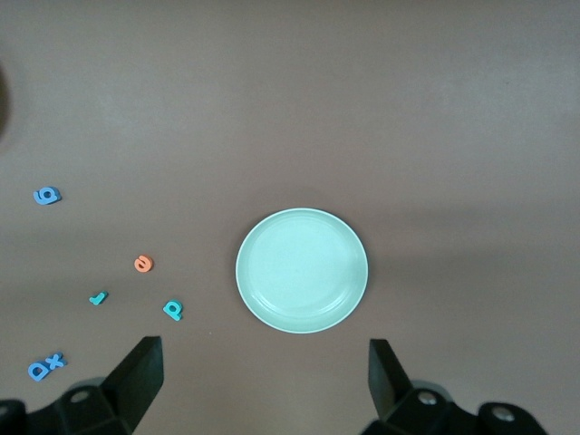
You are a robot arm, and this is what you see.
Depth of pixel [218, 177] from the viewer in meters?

~0.525 metres.

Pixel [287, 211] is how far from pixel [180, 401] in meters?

~0.385 metres.

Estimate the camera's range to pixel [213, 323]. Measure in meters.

~0.571 metres.

